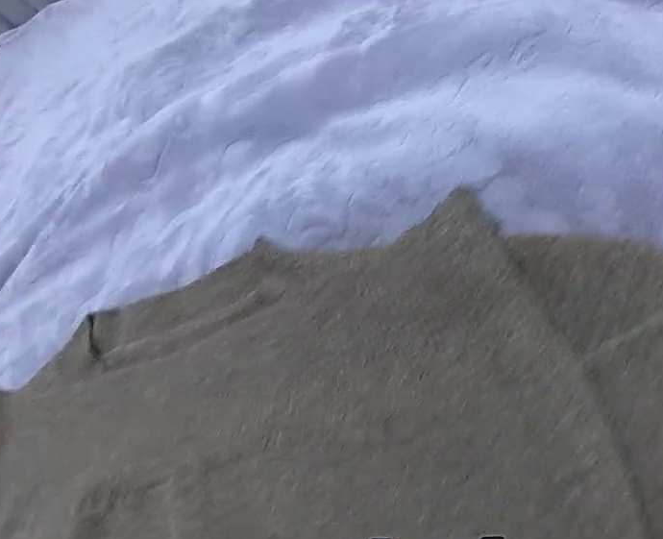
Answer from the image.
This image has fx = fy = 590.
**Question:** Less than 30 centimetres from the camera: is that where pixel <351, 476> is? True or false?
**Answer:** true

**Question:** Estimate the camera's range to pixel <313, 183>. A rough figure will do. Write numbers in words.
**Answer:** twenty-eight centimetres

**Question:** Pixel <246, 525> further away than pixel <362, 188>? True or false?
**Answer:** false

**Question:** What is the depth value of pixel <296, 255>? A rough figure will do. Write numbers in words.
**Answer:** twenty-five centimetres

